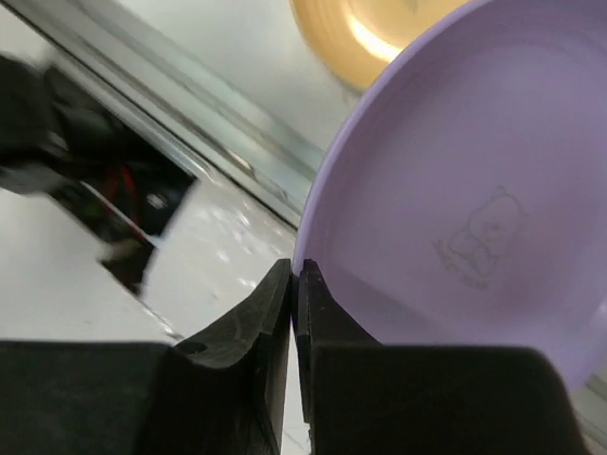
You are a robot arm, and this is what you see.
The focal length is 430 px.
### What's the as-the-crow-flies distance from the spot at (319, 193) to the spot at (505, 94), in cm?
approx 8.0cm

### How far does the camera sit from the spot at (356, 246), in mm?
I'd estimate 158mm.

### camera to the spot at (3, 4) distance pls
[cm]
Maybe 42.7cm.

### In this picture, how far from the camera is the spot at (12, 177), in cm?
About 29.0cm.

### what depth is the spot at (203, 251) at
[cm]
37.5cm.

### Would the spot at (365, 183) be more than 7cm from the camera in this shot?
yes

